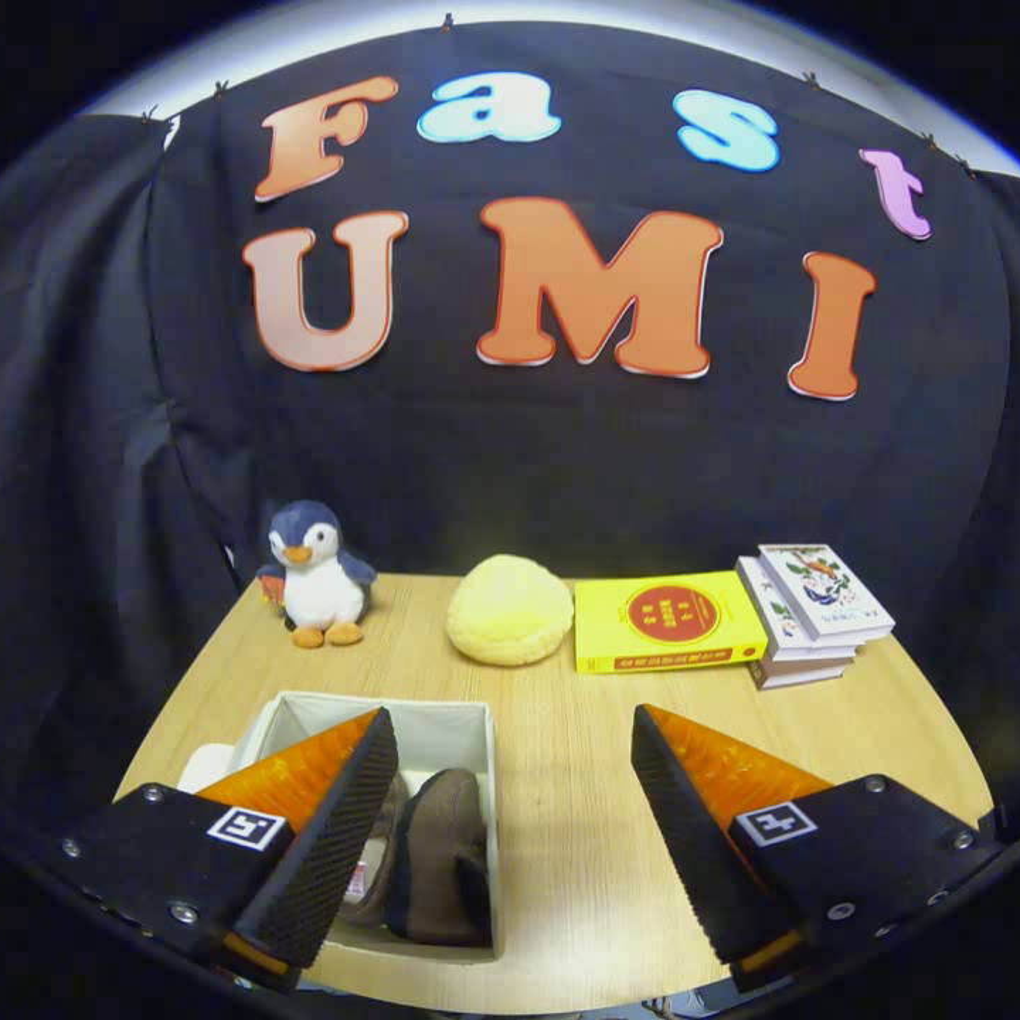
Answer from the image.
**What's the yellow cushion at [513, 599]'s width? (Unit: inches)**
6.1 inches

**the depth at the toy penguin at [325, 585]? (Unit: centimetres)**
59.6 centimetres

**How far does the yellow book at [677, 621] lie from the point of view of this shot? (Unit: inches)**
24.2 inches

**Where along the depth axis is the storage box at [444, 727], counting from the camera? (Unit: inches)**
14.2 inches

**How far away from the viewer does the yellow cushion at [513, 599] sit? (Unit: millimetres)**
570 millimetres

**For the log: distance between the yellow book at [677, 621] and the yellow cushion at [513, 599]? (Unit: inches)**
9.4 inches

